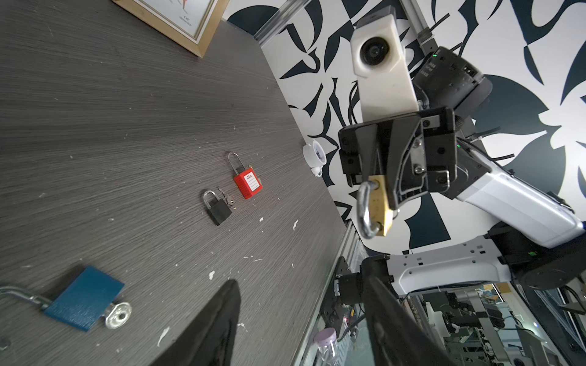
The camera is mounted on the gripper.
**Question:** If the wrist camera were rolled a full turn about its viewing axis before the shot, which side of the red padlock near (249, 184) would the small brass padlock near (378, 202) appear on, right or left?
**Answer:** Right

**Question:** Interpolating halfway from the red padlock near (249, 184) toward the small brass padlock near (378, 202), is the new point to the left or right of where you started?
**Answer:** Right

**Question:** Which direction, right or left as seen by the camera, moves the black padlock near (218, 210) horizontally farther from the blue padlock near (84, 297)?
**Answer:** Right

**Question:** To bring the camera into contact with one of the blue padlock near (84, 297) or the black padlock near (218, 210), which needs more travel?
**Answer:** The black padlock

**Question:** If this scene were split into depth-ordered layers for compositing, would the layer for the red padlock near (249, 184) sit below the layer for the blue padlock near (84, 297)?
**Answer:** Yes

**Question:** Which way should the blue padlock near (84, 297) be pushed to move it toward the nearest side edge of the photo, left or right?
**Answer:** Left

